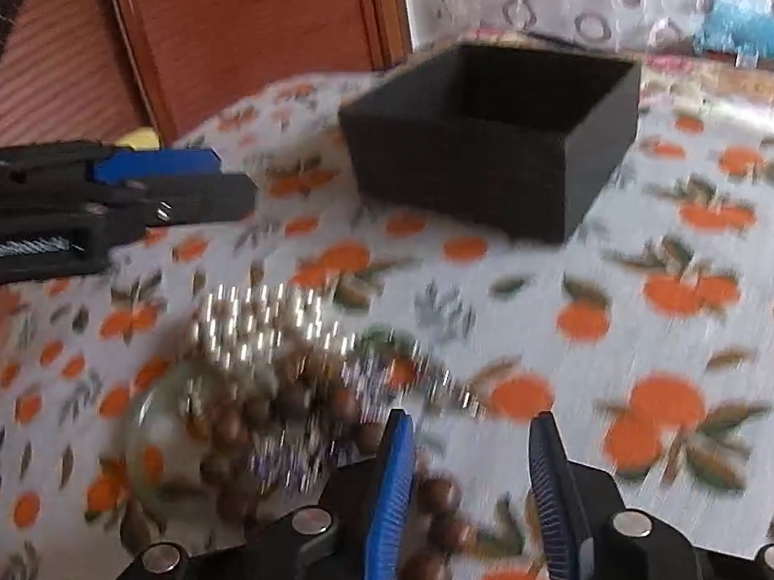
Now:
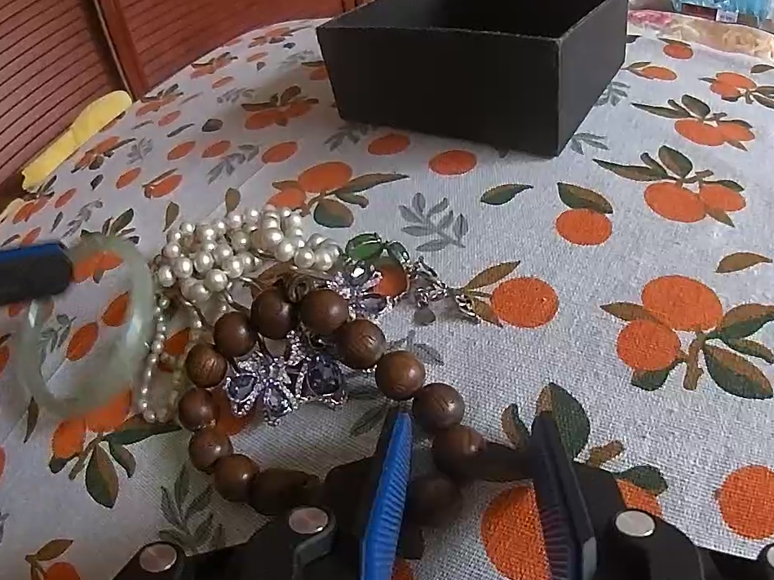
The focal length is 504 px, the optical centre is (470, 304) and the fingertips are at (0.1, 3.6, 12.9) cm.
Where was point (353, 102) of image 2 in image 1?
[372, 182]
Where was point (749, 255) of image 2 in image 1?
[738, 352]
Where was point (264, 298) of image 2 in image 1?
[288, 390]
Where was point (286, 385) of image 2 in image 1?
[305, 468]
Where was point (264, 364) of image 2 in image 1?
[286, 448]
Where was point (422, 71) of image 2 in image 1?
[437, 161]
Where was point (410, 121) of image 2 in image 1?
[426, 203]
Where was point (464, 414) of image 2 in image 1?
[461, 503]
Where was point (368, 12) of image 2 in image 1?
[387, 90]
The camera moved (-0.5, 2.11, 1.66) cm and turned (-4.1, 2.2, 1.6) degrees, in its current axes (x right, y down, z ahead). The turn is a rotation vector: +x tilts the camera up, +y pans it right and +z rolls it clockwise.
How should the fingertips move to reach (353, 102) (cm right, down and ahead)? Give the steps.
Match in image 1: (372, 182)
Lens distortion: too large to triangulate
Depth by eye ≈ 24.4 cm
Right of the camera ≈ -6.1 cm
Down from the camera ≈ -10.6 cm
Offset = (right, down, depth) - fingertips = (-6.1, -10.6, 24.4) - (0.1, 3.6, 12.9) = (-6.2, -14.2, 11.5) cm
Would closing now pinch that exact spot? no
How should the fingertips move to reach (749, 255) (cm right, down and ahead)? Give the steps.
Match in image 1: (738, 352)
Lens distortion: too large to triangulate
Depth by eye ≈ 16.7 cm
Right of the camera ≈ 10.4 cm
Down from the camera ≈ -1.8 cm
Offset = (right, down, depth) - fingertips = (10.4, -1.8, 16.7) - (0.1, 3.6, 12.9) = (10.3, -5.4, 3.8) cm
Would closing now pinch that exact spot? no
